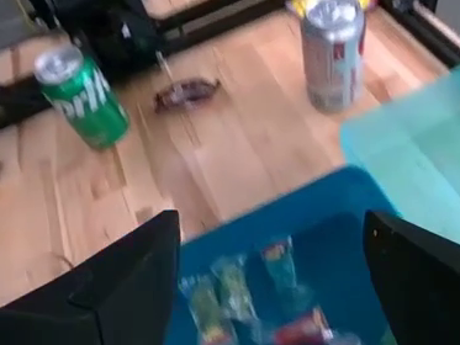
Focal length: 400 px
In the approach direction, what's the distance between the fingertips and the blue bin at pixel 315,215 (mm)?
Approx. 253 mm.
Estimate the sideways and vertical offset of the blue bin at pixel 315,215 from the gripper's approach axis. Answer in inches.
It's 2.5 in to the right and 5.3 in down in the gripper's frame.
